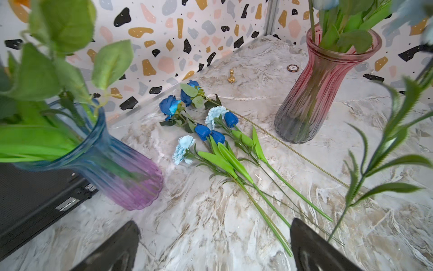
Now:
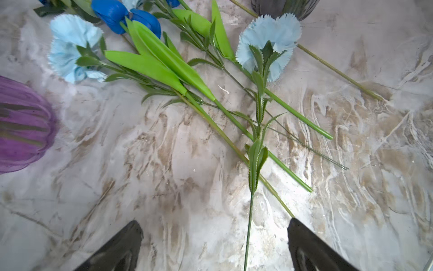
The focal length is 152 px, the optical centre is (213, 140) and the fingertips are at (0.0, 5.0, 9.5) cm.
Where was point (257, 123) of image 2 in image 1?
[279, 201]
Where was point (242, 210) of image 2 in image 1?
[269, 262]
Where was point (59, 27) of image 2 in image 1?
[181, 141]
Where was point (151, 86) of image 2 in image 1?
[216, 170]
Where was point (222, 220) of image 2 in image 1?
[255, 266]
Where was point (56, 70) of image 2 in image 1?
[174, 159]
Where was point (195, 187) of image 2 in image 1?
[238, 239]
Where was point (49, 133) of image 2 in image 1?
[159, 190]
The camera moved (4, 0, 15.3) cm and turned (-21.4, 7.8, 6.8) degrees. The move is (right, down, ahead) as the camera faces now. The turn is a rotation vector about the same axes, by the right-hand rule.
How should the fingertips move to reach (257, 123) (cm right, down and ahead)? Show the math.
In image 1: (279, 201)
Lens distortion: small, but non-square pixels can throw off triangulation
Estimated depth ≈ 19.5 cm
Right of the camera = (x - centre x) × depth / focal length = (257 - 213) × 19.5 / 152 = 5.6 cm
Down from the camera = (y - centre y) × depth / focal length = (123 - 140) × 19.5 / 152 = -2.2 cm
From the fingertips = (right, down, depth) - fingertips = (5.6, -2.2, 19.5) - (0.0, 5.0, 9.5) = (5.6, -7.2, 10.0) cm
Between the fingers? no
